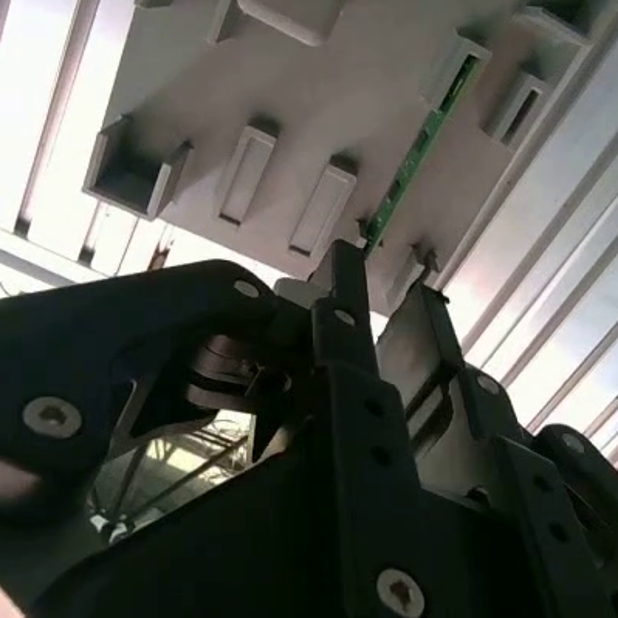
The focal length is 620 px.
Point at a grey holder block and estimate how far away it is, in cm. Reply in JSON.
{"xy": [256, 144], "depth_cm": 32.2}
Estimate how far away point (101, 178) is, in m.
0.311
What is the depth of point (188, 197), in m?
0.346
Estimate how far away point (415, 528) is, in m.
0.076
